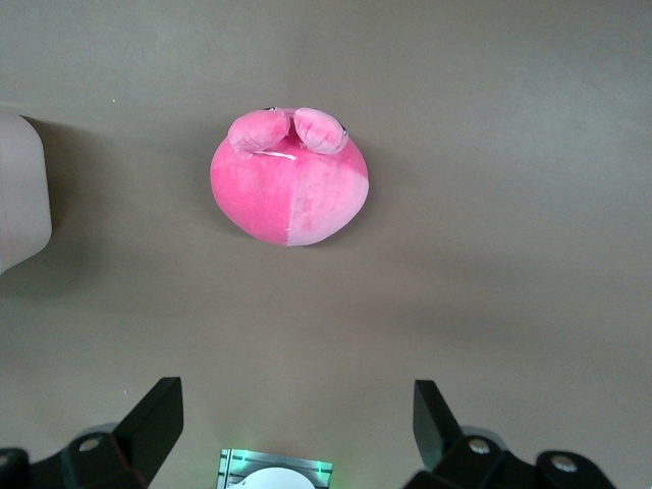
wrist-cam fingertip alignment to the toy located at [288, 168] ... left 28 millimetres / up 110 millimetres
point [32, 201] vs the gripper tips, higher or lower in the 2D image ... higher
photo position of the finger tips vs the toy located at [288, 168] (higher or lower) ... lower
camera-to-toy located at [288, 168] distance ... 405 millimetres
